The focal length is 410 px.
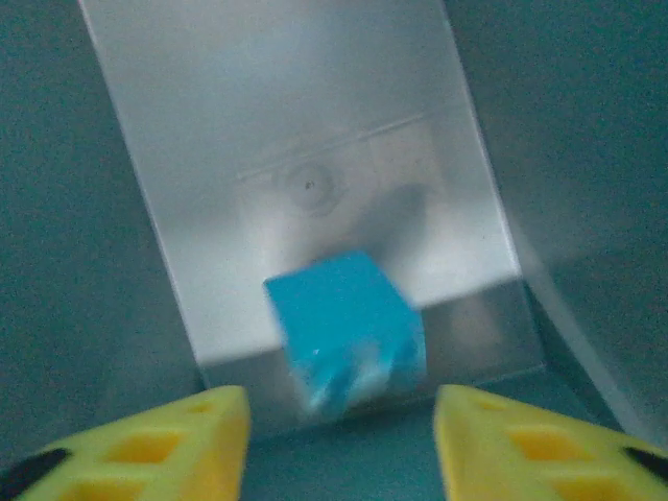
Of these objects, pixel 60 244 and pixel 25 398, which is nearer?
pixel 25 398

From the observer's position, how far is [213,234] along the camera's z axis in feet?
0.53

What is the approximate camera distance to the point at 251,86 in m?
0.15

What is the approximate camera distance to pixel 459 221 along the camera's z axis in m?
0.15

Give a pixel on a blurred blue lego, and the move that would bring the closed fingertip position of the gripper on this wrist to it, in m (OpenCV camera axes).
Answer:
[347, 329], offset (0.002, -0.014, 0.021)

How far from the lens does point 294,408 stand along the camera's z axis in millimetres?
162

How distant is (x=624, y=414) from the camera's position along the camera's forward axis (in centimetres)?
10.1

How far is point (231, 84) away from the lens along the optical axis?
0.15 m

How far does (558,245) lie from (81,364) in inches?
5.23

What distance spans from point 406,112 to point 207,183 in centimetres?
8.0

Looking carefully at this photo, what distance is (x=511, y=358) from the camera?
151mm

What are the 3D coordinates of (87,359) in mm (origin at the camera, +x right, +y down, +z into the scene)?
(-67, 28, 110)

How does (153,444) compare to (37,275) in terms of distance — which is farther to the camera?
(37,275)

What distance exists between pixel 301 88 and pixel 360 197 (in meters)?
0.05

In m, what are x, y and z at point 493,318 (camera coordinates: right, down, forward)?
(0.058, 0.024, 0.151)

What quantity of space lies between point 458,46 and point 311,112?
5.7cm

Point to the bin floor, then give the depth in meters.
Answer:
[313,135], 0.153 meters

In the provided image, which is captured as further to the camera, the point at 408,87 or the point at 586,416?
the point at 408,87

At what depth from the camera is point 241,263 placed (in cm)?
16.1
